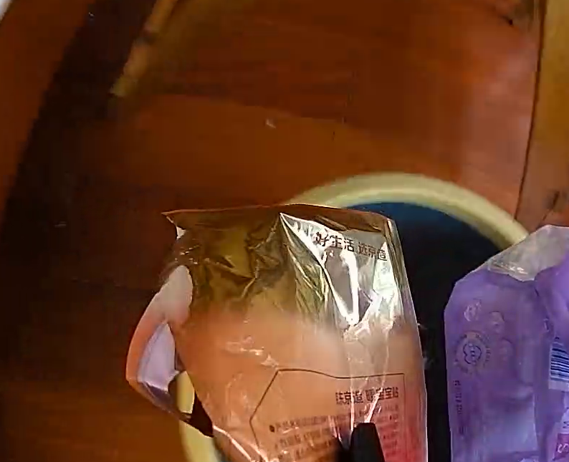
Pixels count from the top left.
1. Find the distance between the surface at (281, 417) and the camera.
The camera is 86 millimeters from the surface at (281, 417).
2. Determine whether the surface at (403, 374) or the surface at (381, 102) is closer to the camera.
The surface at (403, 374), it seems.
3. Looking from the camera, how much further away is the surface at (555, 155) than the surface at (218, 359)?
Around 232 millimeters deeper.
4. How big is the depth gap between the surface at (214, 81) and the surface at (545, 303)?
The surface at (214, 81) is 379 millimeters farther back.
5. How far does the surface at (555, 155) sit from the surface at (545, 303)?
237 millimeters or so.
